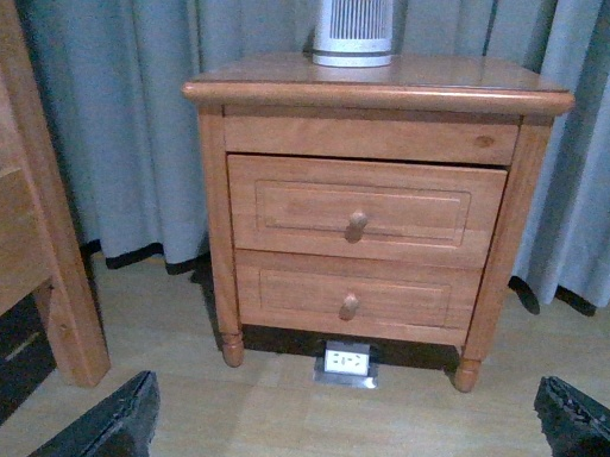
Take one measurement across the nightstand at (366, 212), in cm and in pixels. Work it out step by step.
True size ~ 42.9 cm
Endpoints: (207, 195), (521, 229)
Apparent size = sqrt((521 - 207)**2 + (229 - 195)**2) = 316 px
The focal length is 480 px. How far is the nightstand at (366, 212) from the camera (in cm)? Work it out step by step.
Distance from the camera = focal length * true size / apparent size = 480 * 42.9 / 316 = 65.2 cm
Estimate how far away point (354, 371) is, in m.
0.860
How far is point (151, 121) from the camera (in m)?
0.934
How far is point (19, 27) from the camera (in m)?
0.575
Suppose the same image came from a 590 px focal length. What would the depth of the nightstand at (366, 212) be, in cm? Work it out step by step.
Distance from the camera = focal length * true size / apparent size = 590 * 42.9 / 316 = 80.1 cm
